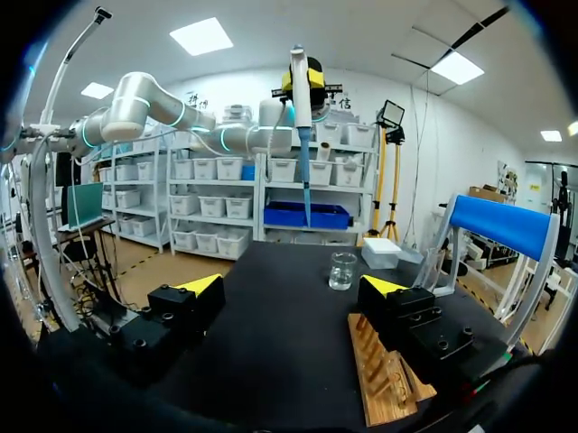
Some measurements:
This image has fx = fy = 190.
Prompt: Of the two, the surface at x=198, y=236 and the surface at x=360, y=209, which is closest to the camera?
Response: the surface at x=198, y=236

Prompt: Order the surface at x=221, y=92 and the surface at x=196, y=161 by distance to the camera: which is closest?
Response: the surface at x=196, y=161

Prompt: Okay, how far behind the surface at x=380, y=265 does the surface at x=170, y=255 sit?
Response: 1.50 m

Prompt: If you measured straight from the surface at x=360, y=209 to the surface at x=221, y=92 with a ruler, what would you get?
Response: 2.52 m

